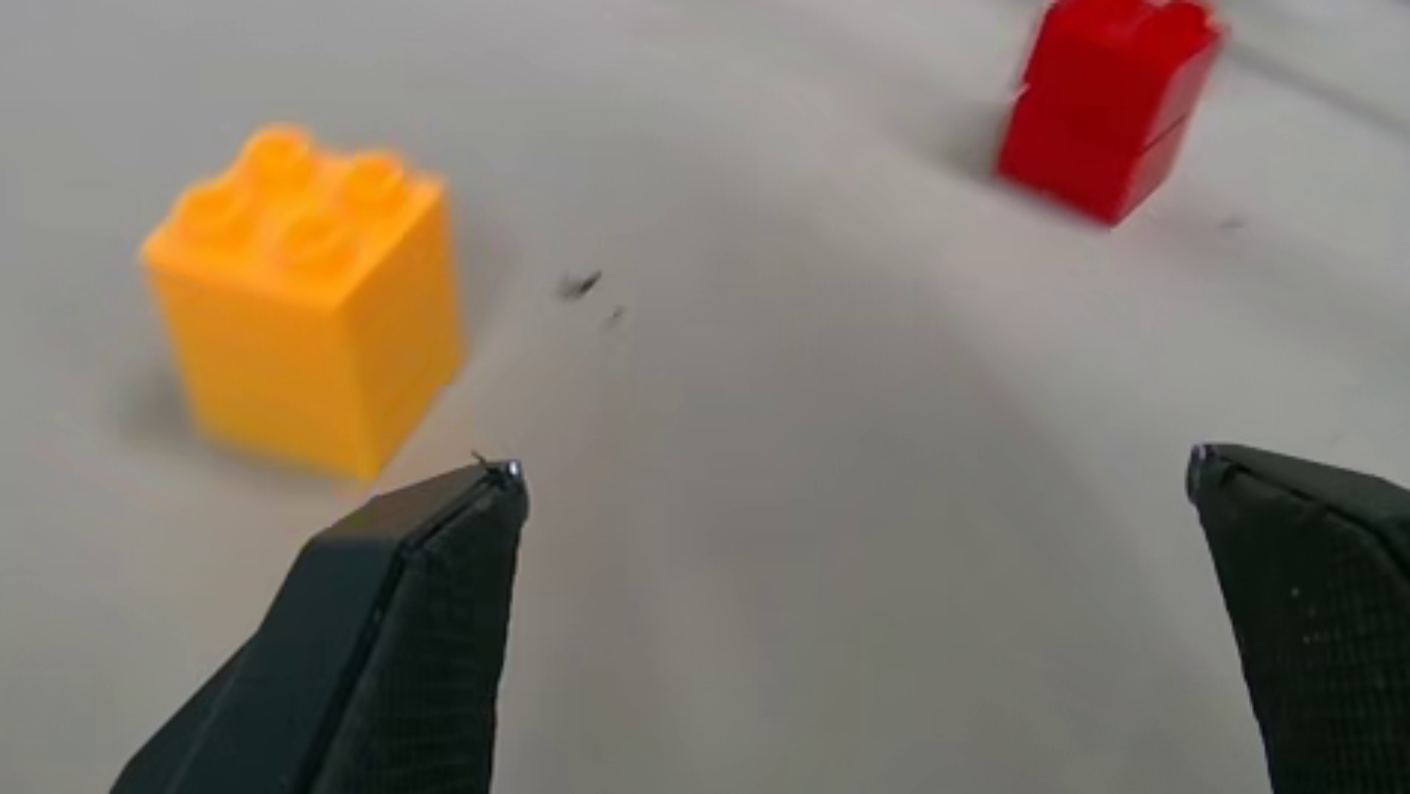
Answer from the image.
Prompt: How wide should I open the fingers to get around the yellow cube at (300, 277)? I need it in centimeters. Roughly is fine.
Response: 5 centimeters

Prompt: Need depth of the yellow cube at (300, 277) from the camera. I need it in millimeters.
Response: 162 millimeters

